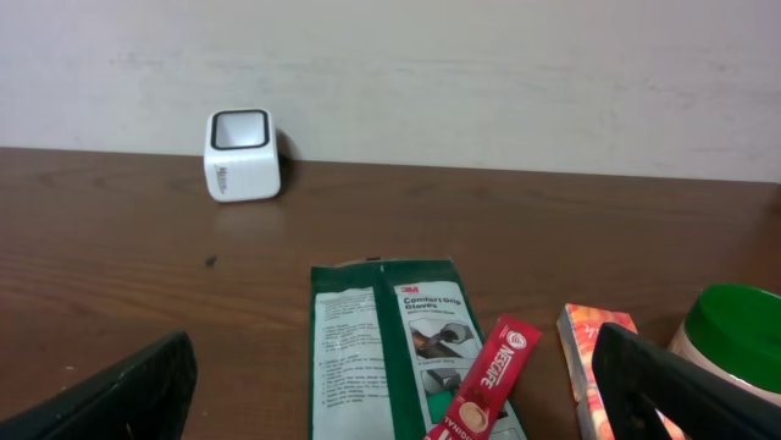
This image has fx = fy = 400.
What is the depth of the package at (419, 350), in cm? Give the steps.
Actual size ≈ 12.6 cm
Edge pixels: (311, 350), (480, 350)
Apparent size = 480 − 311 = 169 px
Depth = focal length × actual size ÷ apparent size = 400 × 12.6 ÷ 169 = 29.8 cm
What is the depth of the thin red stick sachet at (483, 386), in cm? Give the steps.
Actual size ≈ 2.9 cm
Edge pixels: (466, 375), (505, 400)
Apparent size = √((505 − 466)² + (400 − 375)²) = 46 px
Depth = focal length × actual size ÷ apparent size = 400 × 2.9 ÷ 46 = 25.2 cm
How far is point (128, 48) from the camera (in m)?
0.56
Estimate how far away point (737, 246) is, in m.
0.44
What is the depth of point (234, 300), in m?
0.35
